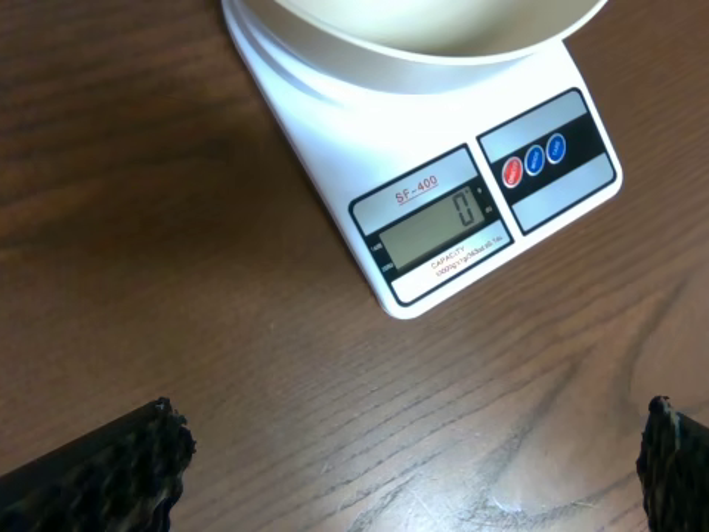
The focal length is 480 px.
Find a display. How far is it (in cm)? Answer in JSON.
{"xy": [452, 215], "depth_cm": 23.1}
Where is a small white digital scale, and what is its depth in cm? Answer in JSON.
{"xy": [455, 172], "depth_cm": 23.1}
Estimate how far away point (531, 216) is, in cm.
24.5
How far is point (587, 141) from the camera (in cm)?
25.4
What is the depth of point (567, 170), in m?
0.25
